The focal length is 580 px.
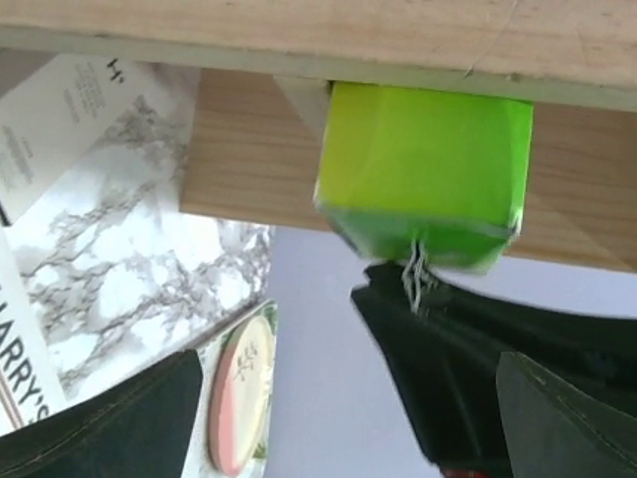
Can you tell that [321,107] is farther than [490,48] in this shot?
Yes

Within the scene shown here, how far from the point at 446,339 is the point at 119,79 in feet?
0.94

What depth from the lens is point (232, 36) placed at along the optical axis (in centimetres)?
14.5

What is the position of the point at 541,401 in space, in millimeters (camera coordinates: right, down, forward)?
(44, 32, 109)

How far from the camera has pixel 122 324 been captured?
1.590ft

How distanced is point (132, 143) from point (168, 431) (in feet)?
1.25

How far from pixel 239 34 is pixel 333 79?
0.02m

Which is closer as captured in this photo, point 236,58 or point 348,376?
point 236,58

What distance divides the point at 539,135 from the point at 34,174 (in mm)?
389

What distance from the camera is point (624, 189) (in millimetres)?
474

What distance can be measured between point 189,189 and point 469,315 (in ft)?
1.32

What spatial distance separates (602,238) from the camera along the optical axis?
47.6 centimetres

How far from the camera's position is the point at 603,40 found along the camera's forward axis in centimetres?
12.8

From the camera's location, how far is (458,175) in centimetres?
14.7

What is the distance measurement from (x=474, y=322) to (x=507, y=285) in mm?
650

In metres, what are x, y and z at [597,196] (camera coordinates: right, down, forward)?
(0.238, -0.037, 0.480)

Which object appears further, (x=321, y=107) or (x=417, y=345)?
(x=417, y=345)

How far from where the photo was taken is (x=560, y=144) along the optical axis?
494 millimetres

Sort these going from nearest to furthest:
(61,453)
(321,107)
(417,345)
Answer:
(61,453), (321,107), (417,345)

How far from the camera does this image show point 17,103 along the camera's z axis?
305 mm

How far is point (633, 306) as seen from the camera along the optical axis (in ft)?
2.55

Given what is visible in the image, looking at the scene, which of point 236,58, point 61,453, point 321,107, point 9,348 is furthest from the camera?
point 9,348

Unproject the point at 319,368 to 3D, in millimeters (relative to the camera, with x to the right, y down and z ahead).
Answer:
(3, 200, 886)
